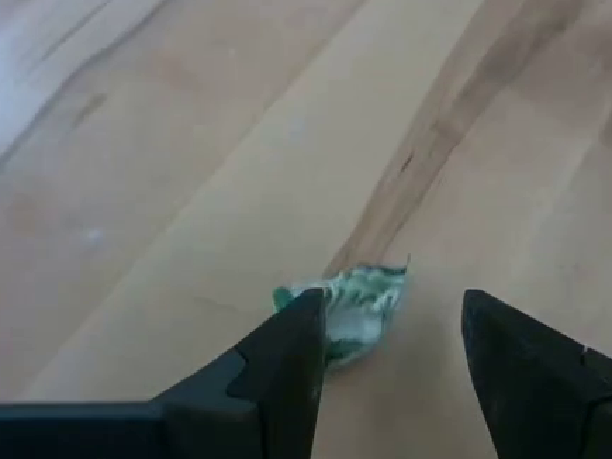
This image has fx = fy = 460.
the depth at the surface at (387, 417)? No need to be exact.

126 mm

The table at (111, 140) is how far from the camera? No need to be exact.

164 mm

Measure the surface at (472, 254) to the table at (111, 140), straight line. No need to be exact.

127 mm

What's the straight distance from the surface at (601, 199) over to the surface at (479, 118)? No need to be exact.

49 mm

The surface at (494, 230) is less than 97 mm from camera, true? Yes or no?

No

